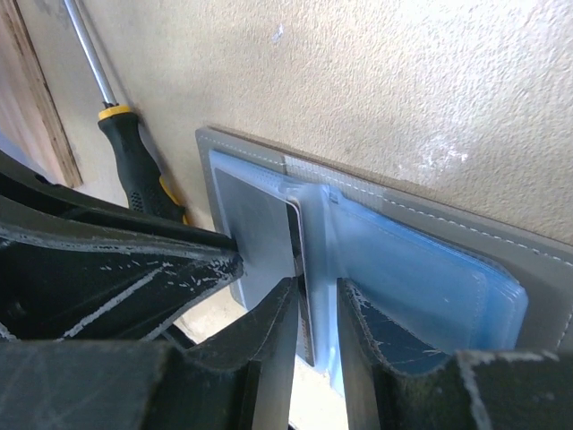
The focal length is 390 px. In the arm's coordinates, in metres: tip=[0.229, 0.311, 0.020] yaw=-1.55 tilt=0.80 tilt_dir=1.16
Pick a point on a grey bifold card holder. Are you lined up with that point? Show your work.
Grey bifold card holder: pixel (560, 272)
Going straight down, the gripper lands at: (320, 286)
Gap right in the image ≈ 0.072 m
Gap up in the image ≈ 0.039 m
Image right, in the arm's axes = (cos(yaw), sin(yaw)) = (cos(-1.55), sin(-1.55)) = (0.021, -1.000)
Image up, in the arm's axes = (-sin(yaw), cos(yaw)) = (1.000, 0.021)
Move = gap right * image right + gap up * image up = 0.072 * (0.021, -1.000) + 0.039 * (1.000, 0.021) = (0.041, -0.071) m
Goal = tip + move = (0.229, 0.311) + (0.041, -0.071) = (0.270, 0.240) m
Distance to move = sqrt(0.041^2 + (-0.071)^2) = 0.082 m
Lined up (within 0.02 m)? 0.082 >= 0.02, so no
